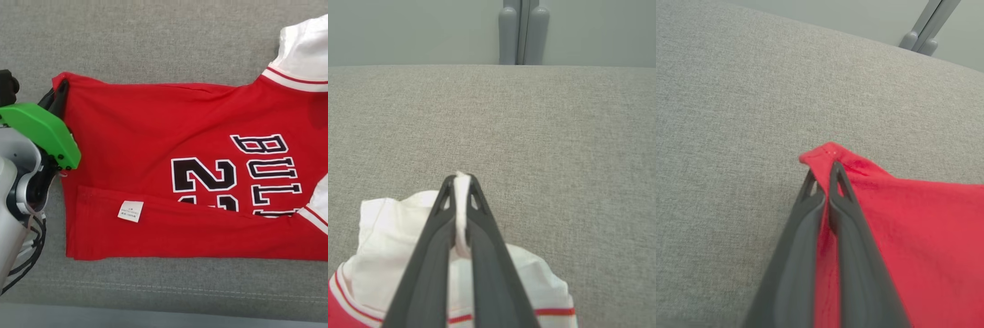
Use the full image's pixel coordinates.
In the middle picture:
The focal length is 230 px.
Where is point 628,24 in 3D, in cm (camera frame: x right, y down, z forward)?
(27.4, -28.2, 49.3)

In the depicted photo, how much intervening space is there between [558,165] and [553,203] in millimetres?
32

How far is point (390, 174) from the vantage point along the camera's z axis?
0.186 m

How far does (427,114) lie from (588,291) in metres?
0.191

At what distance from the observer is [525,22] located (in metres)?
0.512

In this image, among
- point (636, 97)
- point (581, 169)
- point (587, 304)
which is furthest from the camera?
point (636, 97)

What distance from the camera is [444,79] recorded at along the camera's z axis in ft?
0.806

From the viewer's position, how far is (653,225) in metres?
0.168

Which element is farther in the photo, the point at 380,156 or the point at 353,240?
the point at 380,156

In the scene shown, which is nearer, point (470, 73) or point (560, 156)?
point (560, 156)

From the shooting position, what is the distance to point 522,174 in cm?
18.5

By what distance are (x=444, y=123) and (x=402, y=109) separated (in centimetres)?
5.2

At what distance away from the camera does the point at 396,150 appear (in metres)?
0.197

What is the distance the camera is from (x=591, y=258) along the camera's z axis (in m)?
0.158

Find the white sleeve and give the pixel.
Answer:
[388,218]

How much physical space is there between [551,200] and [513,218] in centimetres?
3.0

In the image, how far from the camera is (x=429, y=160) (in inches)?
7.53

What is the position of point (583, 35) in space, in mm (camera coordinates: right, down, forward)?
(199, -282, 526)
